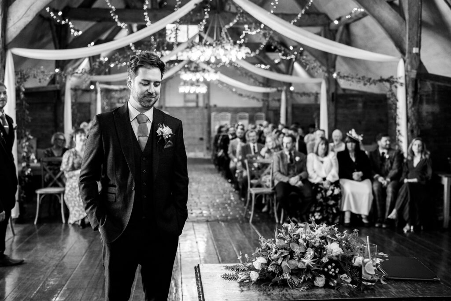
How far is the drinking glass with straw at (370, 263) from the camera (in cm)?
251.4
